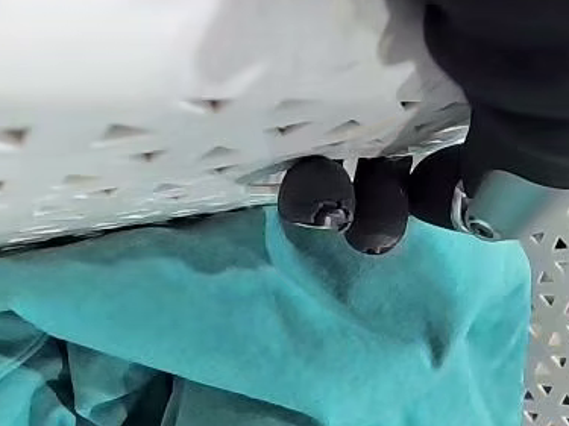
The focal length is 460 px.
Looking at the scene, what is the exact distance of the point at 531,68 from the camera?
5.2 cm

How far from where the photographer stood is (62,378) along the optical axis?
0.527ft

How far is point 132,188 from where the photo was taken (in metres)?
0.099

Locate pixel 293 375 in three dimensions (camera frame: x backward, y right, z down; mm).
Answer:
(-129, 3, 45)

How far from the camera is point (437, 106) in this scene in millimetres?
94

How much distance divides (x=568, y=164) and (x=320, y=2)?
4.5 cm

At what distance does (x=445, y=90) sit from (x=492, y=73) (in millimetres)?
31

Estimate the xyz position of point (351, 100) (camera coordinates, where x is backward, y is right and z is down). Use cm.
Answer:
(-7.9, 1.2, -2.0)

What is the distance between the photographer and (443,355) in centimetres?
13.5

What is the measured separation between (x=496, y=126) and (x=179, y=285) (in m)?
0.095

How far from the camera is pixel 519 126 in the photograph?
0.207 ft

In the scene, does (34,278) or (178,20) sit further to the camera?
(34,278)

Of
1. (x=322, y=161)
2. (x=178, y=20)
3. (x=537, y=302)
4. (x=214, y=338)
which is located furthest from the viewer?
(x=537, y=302)

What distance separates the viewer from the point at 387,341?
0.134 metres

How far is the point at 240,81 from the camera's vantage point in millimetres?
63

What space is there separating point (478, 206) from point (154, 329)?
90 mm

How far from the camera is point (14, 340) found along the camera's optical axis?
148 mm

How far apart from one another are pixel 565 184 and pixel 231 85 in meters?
0.057

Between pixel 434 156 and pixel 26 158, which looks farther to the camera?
pixel 434 156

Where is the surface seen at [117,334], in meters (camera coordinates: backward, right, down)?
(-0.130, -0.044, 0.032)

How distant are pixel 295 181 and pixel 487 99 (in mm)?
49

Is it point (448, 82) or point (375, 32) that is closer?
point (375, 32)

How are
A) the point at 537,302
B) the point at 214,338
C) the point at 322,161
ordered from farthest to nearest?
the point at 537,302
the point at 214,338
the point at 322,161
